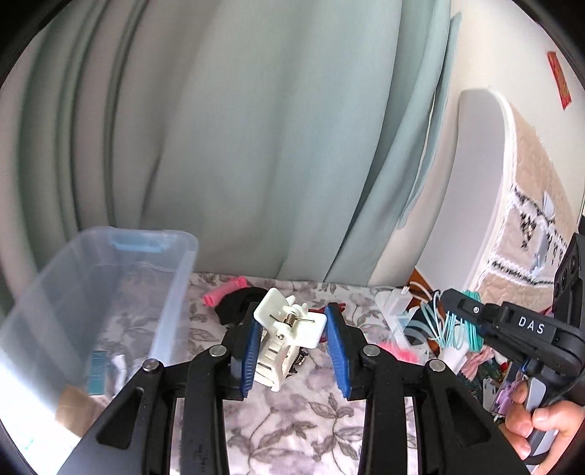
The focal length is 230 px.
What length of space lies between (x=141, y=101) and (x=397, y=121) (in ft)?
1.43

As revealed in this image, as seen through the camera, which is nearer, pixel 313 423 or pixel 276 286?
pixel 313 423

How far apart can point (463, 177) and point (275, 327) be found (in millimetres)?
471

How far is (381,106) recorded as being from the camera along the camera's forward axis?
0.935 ft

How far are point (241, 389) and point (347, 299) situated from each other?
458 mm

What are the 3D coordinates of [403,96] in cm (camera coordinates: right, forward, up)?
(19.7, 28.7, 27.1)

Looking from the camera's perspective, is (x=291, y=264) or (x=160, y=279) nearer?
(x=160, y=279)

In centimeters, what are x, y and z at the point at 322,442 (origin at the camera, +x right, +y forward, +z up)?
(4.0, 21.0, -24.8)

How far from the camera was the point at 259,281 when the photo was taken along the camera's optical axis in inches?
18.60

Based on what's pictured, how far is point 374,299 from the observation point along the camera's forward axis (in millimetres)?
506

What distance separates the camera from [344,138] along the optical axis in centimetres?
31.2

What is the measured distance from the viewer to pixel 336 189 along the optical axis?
363mm

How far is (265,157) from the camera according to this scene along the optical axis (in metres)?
0.34

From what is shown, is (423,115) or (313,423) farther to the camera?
(423,115)

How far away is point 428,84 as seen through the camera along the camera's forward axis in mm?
253

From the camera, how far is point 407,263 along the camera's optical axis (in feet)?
1.72

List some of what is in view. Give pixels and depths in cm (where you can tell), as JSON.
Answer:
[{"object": "floral cloth", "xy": [293, 430], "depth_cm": 22.3}, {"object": "clear plastic container", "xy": [109, 291]}, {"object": "pink hair roller", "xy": [223, 291], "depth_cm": 37.2}]

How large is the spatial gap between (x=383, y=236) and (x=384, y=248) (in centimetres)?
4.7
